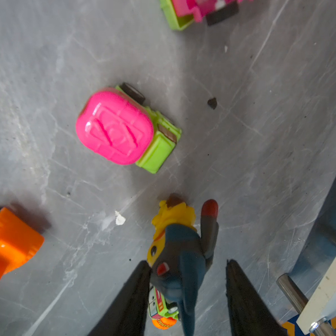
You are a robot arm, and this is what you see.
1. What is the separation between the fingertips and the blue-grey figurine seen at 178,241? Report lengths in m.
about 0.018 metres
